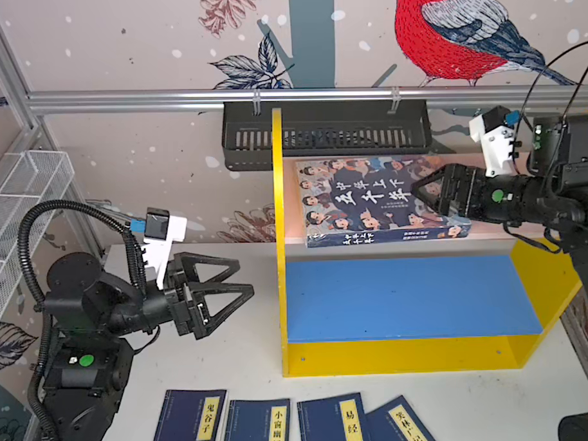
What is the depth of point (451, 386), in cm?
97.1
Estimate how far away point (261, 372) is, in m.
0.993
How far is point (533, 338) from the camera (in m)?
0.902
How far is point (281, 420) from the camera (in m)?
0.905
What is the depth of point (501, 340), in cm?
103.5
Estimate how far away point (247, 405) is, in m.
0.929
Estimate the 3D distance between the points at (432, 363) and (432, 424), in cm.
13.1
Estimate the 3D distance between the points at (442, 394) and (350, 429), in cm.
21.3
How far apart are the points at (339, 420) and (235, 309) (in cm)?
44.4
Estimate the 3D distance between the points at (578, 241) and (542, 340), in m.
0.491
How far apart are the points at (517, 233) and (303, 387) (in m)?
0.537
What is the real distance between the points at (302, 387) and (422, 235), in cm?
45.1
